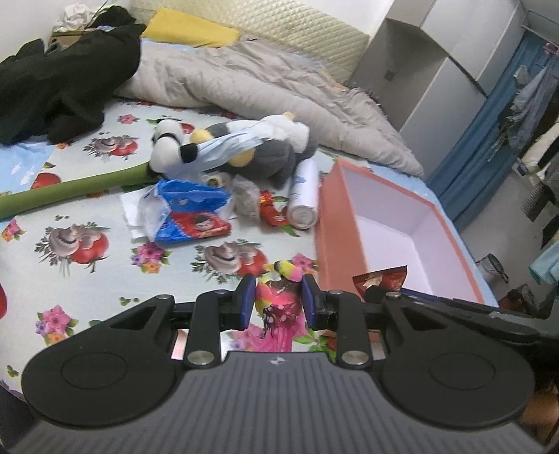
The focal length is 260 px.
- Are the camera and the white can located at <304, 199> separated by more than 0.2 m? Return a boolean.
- True
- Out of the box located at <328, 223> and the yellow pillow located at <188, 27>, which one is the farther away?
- The yellow pillow.
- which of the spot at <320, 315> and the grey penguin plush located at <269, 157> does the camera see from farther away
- The grey penguin plush located at <269, 157>.
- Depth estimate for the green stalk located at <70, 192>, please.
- 0.327 m.
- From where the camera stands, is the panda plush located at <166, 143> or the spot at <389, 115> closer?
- The panda plush located at <166, 143>.
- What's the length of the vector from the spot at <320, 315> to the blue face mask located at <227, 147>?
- 0.380 m.
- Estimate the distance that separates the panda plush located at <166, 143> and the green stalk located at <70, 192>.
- 0.188 m.
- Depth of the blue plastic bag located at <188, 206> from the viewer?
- 0.383 m.
